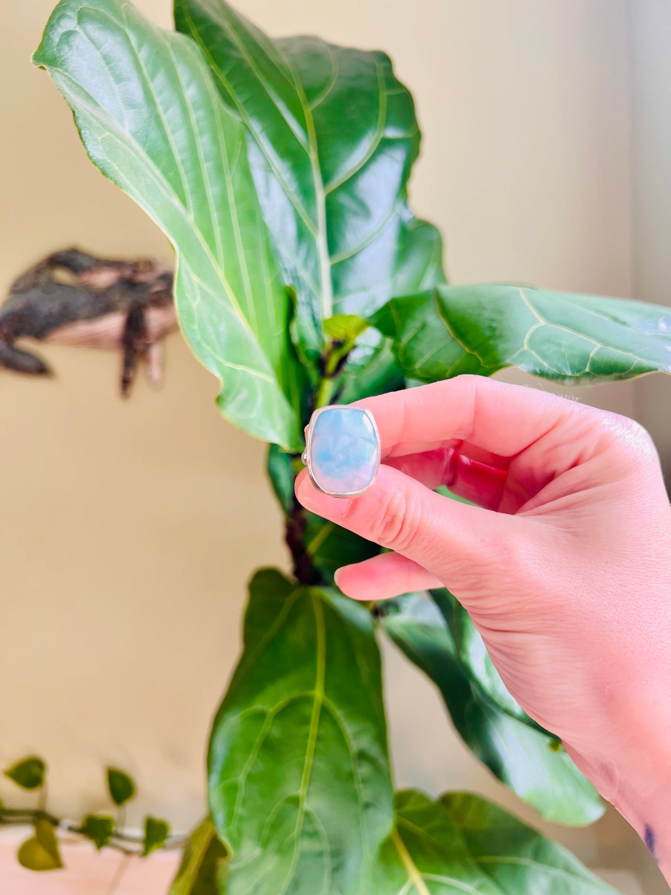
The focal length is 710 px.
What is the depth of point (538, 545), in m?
0.216
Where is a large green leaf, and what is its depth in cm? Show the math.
Pixel: (492, 720)
Edges: (388, 603), (585, 823)
Apparent span = √((585 − 388)² + (823 − 603)²) = 295 px
Real span ≈ 13.9 cm
Distance = focal length × real span ÷ apparent span = 710 × 13.9 ÷ 295 = 33.5 cm
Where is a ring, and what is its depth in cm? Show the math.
Pixel: (342, 450)
Edges: (340, 404), (343, 497)
Apparent span = √((343 − 340)² + (497 − 404)²) = 93 px
Real span ≈ 2.6 cm
Distance = focal length × real span ÷ apparent span = 710 × 2.6 ÷ 93 = 19.8 cm
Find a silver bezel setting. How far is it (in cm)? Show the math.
Pixel: (309, 451)
Edges: (332, 404), (346, 497)
Apparent span = √((346 − 332)² + (497 − 404)²) = 94 px
Real span ≈ 2.7 cm
Distance = focal length × real span ÷ apparent span = 710 × 2.7 ÷ 94 = 20.4 cm
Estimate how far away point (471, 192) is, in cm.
41.1
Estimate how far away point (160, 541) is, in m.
0.430
